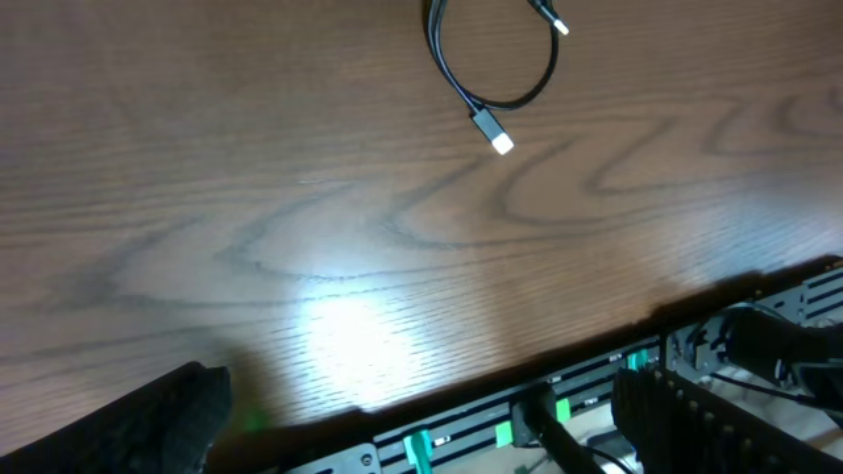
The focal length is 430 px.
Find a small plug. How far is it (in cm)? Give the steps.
Position in the image: (484, 119)
Opposite edges: (478, 112), (508, 150)
Size in pixels = sqrt((508 - 478)**2 + (150 - 112)**2) = 48 px
Actual size ~ 4.0 cm
Depth = focal length * actual size / size in pixels = 430 * 4.0 / 48 = 35.8 cm
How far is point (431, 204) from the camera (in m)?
0.344
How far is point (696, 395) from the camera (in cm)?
7.7
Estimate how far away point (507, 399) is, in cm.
39.0
